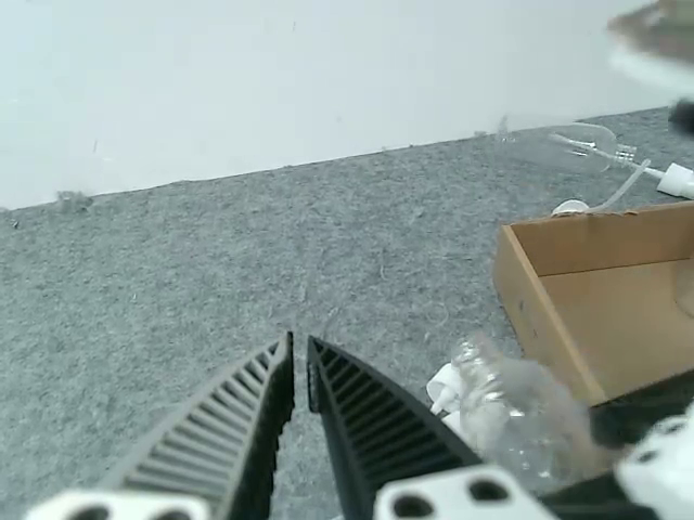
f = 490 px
<question>Point [67, 429] vs point [403, 202]: is the first one nearer the camera?</question>
<answer>yes</answer>
<question>I need to know which is nearer the camera, point [137, 397] or point [323, 41].</question>
<answer>The nearer one is point [137, 397].</answer>
<question>Depth check: is point [127, 389] in front of point [370, 264] from the camera's point of view?</question>
<answer>yes</answer>
<question>How far is point [241, 299] from where the picture was taken?</question>
<answer>Around 44 cm.</answer>
